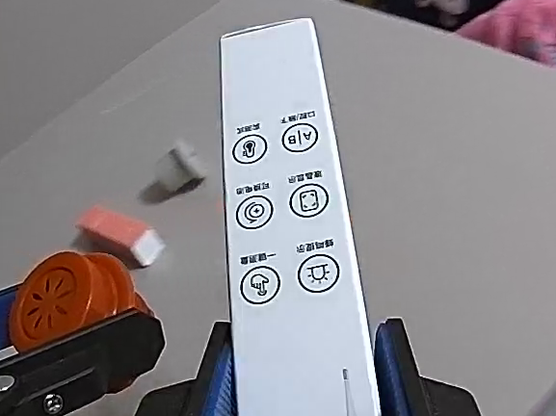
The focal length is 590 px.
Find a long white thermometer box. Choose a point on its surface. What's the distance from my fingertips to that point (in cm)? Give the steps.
Where the fingertips would meet: pixel (313, 357), depth ≈ 12.9 cm
Long white thermometer box: pixel (295, 279), depth ≈ 11.3 cm
Forward = object depth − fingertip depth = 11.3 − 12.9 = -1.6 cm
Right of the fingertips ≈ -0.4 cm
Down from the fingertips ≈ -2.0 cm
Distance = √(forward² + right² + down²) = √((-1.6)² + (-0.4)² + (-2.0)²) = 2.6 cm
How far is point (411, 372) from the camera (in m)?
0.098
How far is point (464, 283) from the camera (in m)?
0.278
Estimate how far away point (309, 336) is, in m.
0.106
